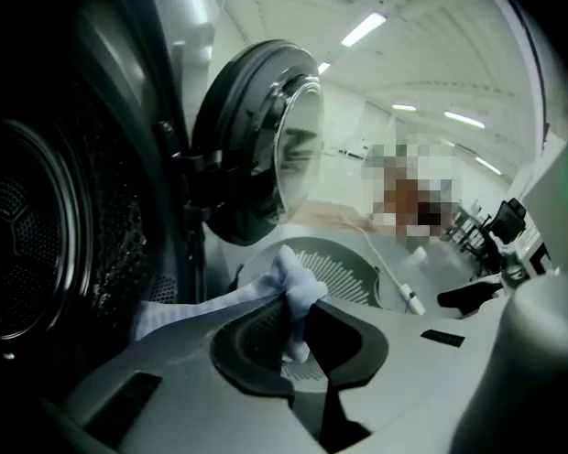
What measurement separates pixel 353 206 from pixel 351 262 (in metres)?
1.514

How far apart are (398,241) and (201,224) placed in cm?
127.0

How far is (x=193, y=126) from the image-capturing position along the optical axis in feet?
0.377

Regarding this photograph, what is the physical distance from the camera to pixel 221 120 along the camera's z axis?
115mm

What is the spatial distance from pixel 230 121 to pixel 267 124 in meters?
0.051

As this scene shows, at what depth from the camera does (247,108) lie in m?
0.122

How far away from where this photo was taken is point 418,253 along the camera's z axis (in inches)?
33.08

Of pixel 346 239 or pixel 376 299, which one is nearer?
pixel 376 299

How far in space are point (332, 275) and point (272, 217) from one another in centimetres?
29.9

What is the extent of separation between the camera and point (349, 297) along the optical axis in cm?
37.9

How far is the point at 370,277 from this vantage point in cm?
31.9

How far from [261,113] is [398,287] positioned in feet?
2.975

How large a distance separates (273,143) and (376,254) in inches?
34.36

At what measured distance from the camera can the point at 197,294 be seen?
0.694 feet

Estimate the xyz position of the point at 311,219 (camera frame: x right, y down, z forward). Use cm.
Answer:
(22.4, -6.3, 109.3)

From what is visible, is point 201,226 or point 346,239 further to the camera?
point 346,239

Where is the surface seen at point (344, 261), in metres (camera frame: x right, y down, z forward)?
(0.174, 0.099, 0.371)

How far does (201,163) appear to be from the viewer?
0.422 ft

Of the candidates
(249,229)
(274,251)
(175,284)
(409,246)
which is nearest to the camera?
(175,284)

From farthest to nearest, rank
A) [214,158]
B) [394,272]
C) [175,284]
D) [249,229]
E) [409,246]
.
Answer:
[409,246] → [394,272] → [249,229] → [175,284] → [214,158]

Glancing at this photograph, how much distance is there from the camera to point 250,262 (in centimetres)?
28.0

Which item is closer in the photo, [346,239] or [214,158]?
[214,158]

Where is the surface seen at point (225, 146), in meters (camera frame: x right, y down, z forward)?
(-0.063, -0.086, 0.132)
